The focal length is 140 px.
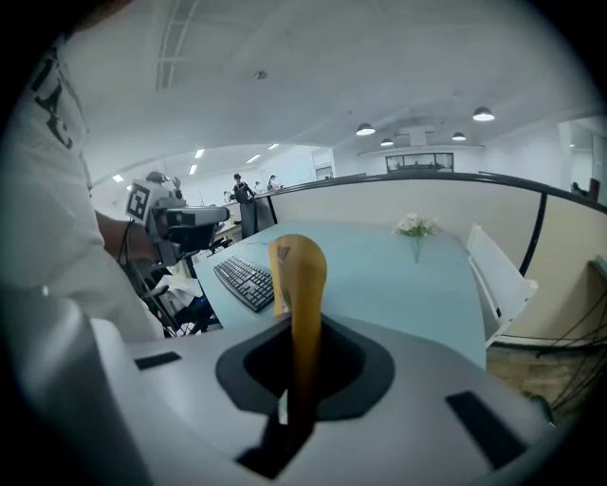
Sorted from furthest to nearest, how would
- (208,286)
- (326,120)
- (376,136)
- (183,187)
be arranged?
(376,136) → (183,187) → (326,120) → (208,286)

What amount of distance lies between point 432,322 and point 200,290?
139.6cm

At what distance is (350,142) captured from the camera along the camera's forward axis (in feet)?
17.059

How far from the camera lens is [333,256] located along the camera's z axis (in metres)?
0.558

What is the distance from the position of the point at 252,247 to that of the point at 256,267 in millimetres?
304

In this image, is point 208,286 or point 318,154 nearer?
point 208,286

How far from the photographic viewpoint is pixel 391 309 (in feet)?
0.950

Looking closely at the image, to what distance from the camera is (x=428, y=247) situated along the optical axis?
469 mm

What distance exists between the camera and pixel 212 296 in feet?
1.447

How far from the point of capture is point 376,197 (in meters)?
0.719

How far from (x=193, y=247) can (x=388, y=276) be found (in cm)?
50.2

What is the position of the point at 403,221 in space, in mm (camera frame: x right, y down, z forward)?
(434, -89, 591)

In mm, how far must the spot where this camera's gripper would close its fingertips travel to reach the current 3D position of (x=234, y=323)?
341

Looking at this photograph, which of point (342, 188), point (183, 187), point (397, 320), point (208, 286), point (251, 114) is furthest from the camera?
point (183, 187)

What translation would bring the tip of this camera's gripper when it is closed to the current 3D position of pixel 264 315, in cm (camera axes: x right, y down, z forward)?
(-11.5, 14.6, 23.7)

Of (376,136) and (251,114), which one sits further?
(376,136)

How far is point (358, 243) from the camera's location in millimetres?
614

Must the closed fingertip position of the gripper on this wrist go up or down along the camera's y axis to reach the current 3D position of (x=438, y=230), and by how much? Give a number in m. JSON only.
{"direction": "up", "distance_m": 0.104}

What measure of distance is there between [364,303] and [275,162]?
21.079 feet

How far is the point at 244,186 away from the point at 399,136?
21.828 feet

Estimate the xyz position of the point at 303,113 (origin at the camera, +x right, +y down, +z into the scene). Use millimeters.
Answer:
(-163, -3350, 3002)

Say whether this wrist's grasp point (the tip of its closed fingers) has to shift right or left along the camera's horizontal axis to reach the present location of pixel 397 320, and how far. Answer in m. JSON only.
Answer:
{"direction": "right", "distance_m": 0.200}

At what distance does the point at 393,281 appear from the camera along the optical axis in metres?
0.370

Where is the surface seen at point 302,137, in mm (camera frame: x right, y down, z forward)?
(-235, -3017, 3604)

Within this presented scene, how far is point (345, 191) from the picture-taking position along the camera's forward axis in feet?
2.682

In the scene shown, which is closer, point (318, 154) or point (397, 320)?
point (397, 320)

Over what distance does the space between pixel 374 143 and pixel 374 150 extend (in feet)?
0.966
